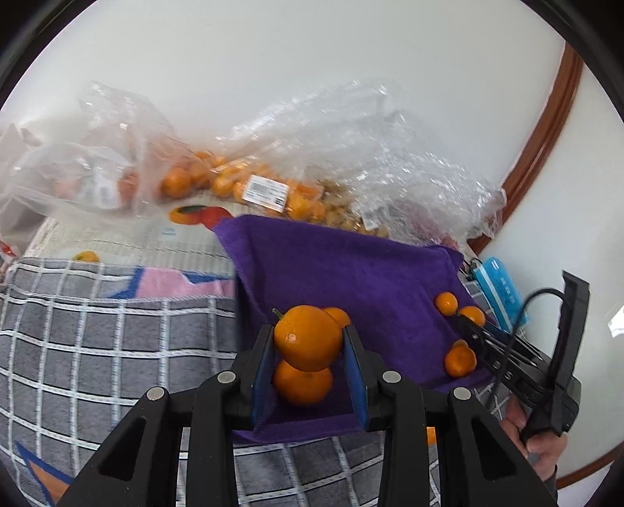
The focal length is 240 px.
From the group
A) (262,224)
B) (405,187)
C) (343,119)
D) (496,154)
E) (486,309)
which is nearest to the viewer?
(262,224)

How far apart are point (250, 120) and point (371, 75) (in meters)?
0.207

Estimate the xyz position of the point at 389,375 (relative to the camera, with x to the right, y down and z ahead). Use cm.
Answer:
(2.9, 3.7, 7.7)

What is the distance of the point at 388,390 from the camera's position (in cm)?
7.0

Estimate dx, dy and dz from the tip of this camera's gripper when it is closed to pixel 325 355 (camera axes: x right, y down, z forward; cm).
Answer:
(0.8, 0.3, -2.6)

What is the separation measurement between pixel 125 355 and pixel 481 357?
288 mm

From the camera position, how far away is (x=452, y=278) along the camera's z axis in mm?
328

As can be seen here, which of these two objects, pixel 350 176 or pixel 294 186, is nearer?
pixel 294 186

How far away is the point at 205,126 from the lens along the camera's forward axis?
29.2cm

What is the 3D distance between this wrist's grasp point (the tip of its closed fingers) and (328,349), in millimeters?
27

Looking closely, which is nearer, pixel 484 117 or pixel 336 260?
pixel 336 260

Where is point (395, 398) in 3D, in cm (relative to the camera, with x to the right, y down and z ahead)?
(2.8, 4.1, 6.5)

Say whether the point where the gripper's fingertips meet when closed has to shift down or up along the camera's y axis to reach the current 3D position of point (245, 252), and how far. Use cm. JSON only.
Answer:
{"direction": "up", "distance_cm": 5.1}

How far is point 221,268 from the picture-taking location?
230mm

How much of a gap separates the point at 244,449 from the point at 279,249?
0.192 meters

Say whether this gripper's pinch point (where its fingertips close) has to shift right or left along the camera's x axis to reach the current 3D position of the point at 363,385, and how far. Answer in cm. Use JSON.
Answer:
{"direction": "right", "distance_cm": 1.9}

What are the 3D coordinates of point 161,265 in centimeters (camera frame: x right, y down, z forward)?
(-14.2, -0.6, 20.2)

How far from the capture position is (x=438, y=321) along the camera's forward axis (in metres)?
0.281

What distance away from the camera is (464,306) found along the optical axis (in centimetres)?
30.0

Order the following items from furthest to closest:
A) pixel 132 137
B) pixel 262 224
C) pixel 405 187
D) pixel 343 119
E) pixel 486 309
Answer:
pixel 486 309
pixel 405 187
pixel 343 119
pixel 262 224
pixel 132 137

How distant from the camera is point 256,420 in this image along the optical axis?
0.066m

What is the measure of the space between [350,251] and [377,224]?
85 millimetres

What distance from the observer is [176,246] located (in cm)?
22.4

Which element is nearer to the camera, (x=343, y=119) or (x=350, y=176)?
(x=343, y=119)

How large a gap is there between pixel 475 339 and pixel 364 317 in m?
0.121

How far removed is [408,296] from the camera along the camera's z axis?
0.973 ft

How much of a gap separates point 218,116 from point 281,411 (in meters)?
0.378
